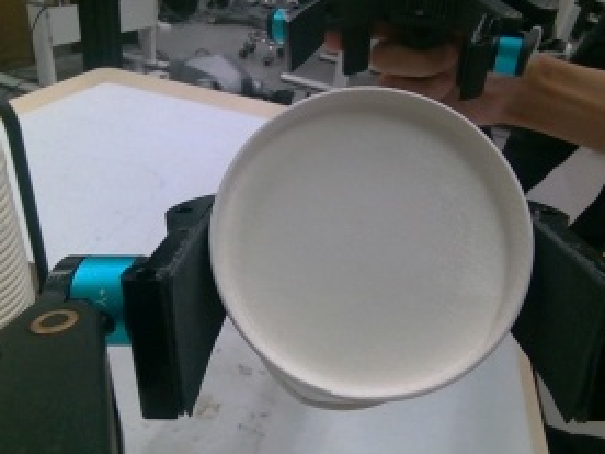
Q: Is the spot at column 338, row 189 nearer the camera than the spot at column 478, row 384, or is it the reverse?
A: the spot at column 338, row 189
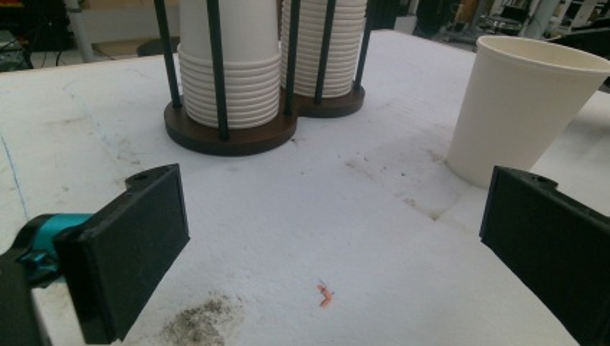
Q: Is the spot at column 315, row 294 nearer the camera than the spot at column 442, row 169, or is it the reverse?
A: the spot at column 315, row 294
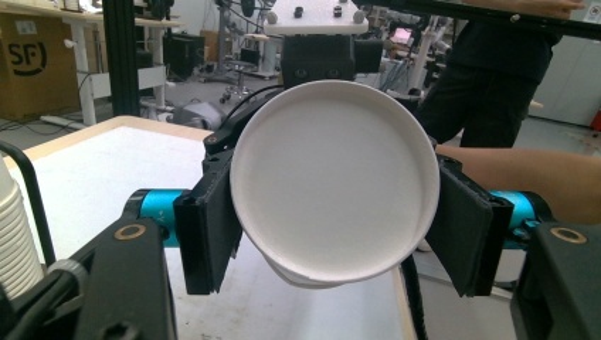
Q: Is the spot at column 139, row 111 nearer the camera than the spot at column 336, row 316, or is it the reverse?
A: the spot at column 336, row 316
